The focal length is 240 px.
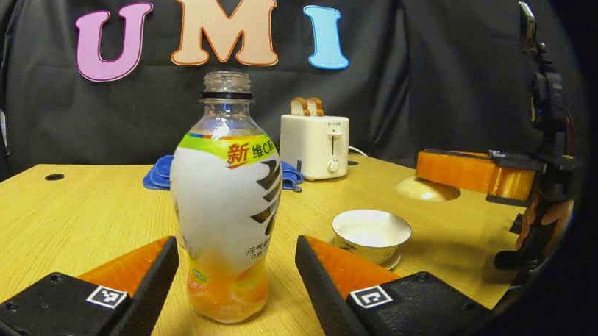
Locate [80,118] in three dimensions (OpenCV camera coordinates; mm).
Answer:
(-642, -148, 461)

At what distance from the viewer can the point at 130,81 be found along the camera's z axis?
0.519 m

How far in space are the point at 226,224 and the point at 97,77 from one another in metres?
0.732

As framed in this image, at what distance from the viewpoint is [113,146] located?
0.548 metres

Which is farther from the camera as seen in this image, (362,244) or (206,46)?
(206,46)

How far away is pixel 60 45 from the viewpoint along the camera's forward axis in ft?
1.095

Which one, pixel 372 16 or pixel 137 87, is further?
pixel 372 16

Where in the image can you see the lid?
[428,190]

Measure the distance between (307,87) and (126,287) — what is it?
2.715 ft

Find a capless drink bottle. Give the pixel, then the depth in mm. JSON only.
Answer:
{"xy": [227, 215], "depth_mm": 109}

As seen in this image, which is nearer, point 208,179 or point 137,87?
point 208,179

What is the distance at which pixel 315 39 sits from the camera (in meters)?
0.765

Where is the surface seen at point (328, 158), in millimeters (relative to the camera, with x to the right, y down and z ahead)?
(69, -23, 543)

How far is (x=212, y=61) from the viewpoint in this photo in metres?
0.625

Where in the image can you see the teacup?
(371, 231)

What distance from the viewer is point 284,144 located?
0.633 meters

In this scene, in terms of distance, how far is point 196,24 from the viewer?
55.1cm

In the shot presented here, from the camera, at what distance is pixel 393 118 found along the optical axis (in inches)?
37.97

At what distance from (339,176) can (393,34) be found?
81.1cm

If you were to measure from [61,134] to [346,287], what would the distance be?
817 mm
